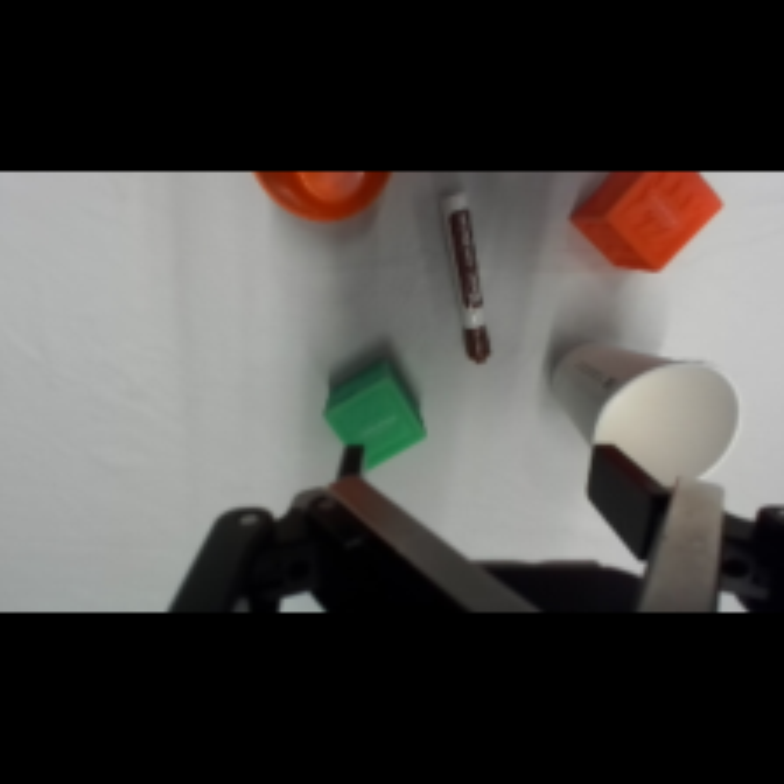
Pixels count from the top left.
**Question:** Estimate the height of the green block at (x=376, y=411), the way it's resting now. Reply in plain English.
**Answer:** The green block at (x=376, y=411) rises 4.9 centimetres from the table.

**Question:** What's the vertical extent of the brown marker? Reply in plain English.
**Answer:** The brown marker stands 1.8 centimetres high.

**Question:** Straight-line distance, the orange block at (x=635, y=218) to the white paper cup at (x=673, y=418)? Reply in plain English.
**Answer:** From the orange block at (x=635, y=218) to the white paper cup at (x=673, y=418) it is 13.5 centimetres.

